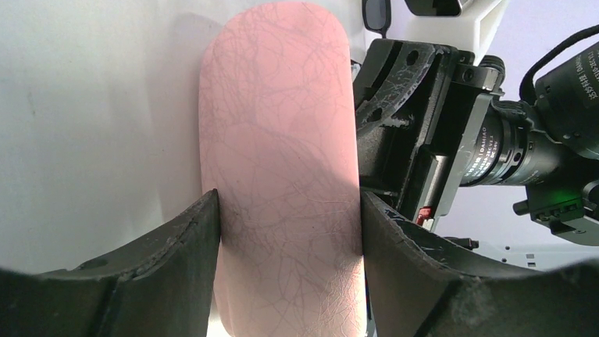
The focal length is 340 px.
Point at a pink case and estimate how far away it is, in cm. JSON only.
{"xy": [276, 95], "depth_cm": 13.3}
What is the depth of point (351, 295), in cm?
13.3
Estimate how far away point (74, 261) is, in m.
0.112
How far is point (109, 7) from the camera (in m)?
0.131
